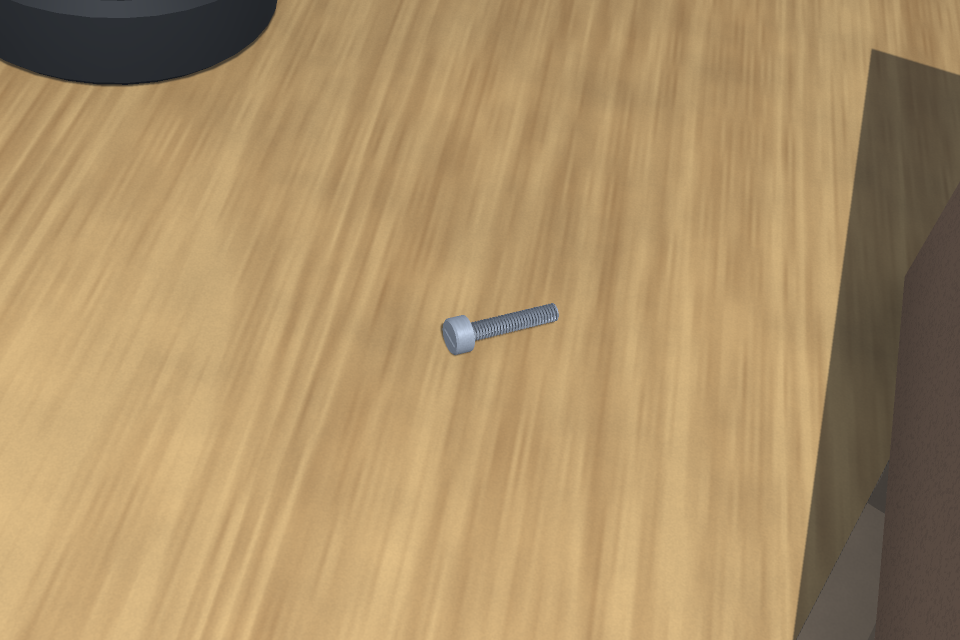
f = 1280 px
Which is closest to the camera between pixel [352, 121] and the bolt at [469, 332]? It's the bolt at [469, 332].
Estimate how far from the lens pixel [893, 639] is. 32.9 cm, roughly.
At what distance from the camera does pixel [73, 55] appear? Depth: 43.5 cm.
